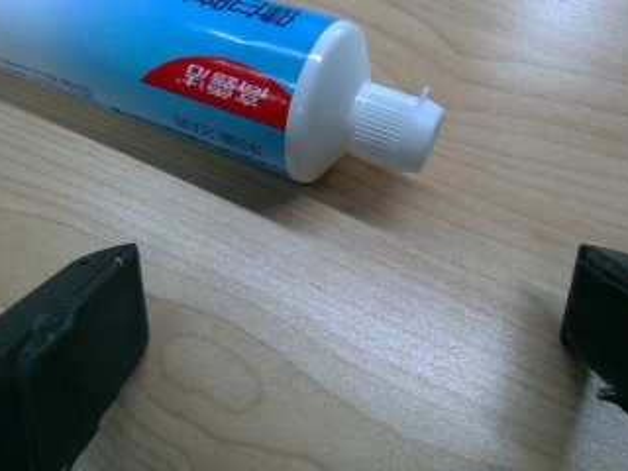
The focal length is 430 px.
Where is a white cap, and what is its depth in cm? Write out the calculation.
Location: (395, 122)
Opposite edges: (351, 125), (439, 131)
Size in pixels = sqrt((439 - 351)^2 + (131 - 125)^2) = 88 px
Actual size ≈ 1.9 cm
Distance = focal length * actual size / size in pixels = 430 * 1.9 / 88 = 9.3 cm
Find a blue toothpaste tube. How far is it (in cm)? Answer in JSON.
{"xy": [185, 73], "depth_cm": 9.4}
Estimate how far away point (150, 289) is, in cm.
10.3
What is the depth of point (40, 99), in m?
0.130
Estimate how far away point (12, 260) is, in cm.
10.7
